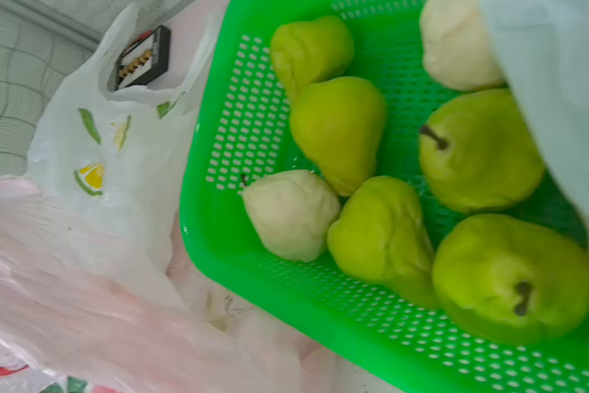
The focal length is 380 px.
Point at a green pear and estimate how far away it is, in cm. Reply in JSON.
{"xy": [511, 275], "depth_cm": 16.8}
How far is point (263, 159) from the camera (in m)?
0.372
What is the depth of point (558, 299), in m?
0.184
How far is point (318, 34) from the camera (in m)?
0.306
